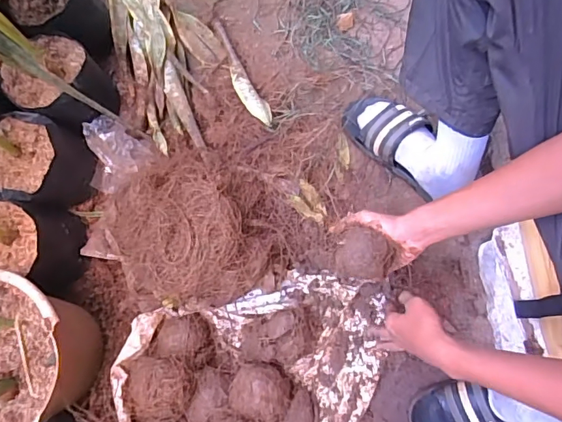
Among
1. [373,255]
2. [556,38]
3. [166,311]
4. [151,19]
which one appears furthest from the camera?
[151,19]

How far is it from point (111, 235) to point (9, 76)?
333mm

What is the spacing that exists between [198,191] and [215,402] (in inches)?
13.58

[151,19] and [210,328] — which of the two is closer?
[210,328]

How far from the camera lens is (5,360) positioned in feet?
2.307

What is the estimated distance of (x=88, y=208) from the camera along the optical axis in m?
0.912

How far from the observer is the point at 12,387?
2.206 feet

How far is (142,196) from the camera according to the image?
802 mm

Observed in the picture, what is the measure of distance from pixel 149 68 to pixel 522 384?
0.845 metres

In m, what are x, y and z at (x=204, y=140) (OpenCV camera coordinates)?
(-0.151, -0.139, 0.908)

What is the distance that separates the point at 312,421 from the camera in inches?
29.82

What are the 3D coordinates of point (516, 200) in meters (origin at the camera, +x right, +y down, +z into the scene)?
(0.265, -0.012, 0.505)

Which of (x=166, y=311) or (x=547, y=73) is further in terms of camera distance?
(x=166, y=311)

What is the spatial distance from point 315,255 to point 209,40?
1.667 feet

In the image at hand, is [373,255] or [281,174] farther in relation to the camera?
[281,174]

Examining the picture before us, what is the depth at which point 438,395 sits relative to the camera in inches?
28.94

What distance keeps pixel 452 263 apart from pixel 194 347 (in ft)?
1.530

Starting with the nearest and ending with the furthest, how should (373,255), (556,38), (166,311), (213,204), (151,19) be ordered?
1. (556,38)
2. (373,255)
3. (213,204)
4. (166,311)
5. (151,19)

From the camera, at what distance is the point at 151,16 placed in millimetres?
923

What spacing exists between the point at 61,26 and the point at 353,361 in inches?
33.29

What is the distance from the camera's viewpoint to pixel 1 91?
2.739 feet

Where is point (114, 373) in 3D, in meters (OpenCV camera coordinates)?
(-0.281, 0.274, 0.778)

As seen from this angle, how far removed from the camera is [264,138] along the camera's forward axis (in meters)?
0.849
